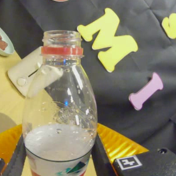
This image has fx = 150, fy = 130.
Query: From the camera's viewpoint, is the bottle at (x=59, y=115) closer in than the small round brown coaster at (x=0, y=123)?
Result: Yes.
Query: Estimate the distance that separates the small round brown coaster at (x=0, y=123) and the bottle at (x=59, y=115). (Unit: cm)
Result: 23.3 cm
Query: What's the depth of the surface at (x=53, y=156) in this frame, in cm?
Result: About 9.6 cm from the camera.
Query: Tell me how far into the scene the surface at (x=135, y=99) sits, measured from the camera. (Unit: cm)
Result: 92.2 cm from the camera.
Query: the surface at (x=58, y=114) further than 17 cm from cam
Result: No.
